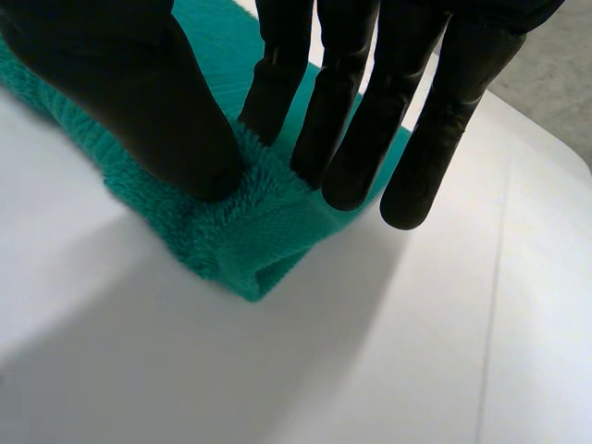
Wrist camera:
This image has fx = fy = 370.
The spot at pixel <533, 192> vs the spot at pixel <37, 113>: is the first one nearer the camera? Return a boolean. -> False
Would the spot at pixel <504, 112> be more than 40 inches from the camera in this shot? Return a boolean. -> False
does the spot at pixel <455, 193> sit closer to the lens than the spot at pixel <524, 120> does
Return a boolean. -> True
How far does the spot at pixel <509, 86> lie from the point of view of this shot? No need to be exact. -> 22 inches.
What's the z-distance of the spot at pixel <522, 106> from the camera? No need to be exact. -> 22 inches.
